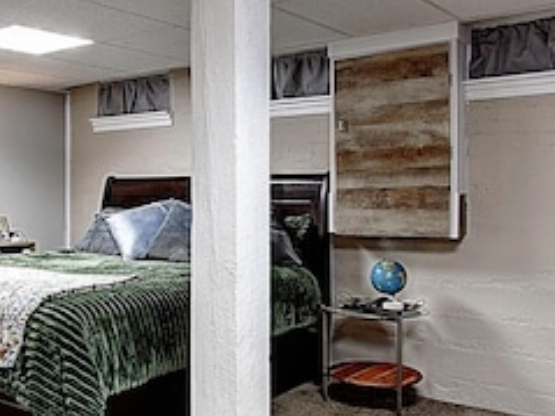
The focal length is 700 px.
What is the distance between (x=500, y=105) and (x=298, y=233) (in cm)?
145

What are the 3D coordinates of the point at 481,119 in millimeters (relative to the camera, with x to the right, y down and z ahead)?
(1172, -519, 4267)

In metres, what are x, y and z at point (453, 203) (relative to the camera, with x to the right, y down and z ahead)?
(0.98, -0.03, 4.13)

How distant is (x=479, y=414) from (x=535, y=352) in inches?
18.8

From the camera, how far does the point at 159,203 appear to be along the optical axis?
5.08m

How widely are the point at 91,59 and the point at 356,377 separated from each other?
2.77m

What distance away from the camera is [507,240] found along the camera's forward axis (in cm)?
421

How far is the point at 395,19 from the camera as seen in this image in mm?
3986

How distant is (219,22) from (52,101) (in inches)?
166

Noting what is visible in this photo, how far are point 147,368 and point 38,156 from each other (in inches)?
141

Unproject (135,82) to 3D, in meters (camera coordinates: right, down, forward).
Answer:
(-1.20, -1.05, 5.78)

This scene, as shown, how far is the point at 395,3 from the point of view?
3648mm

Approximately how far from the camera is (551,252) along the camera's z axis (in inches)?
160

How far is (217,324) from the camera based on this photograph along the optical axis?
8.24 ft

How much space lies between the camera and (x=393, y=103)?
4306 mm

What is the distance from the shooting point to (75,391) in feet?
9.02

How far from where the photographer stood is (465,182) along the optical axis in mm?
4305
